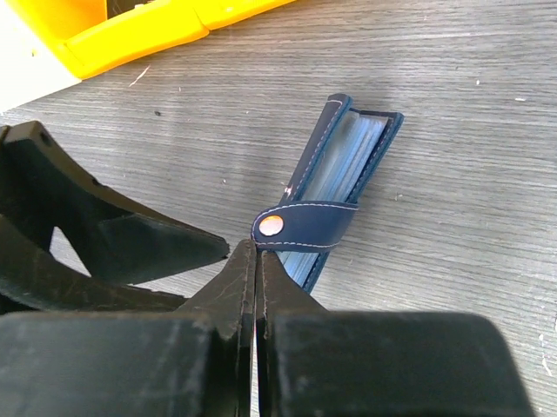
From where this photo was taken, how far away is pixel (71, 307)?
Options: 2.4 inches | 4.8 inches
4.8 inches

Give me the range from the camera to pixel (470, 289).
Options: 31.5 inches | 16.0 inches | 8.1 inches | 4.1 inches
8.1 inches

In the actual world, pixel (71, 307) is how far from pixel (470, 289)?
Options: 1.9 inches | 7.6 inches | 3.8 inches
7.6 inches

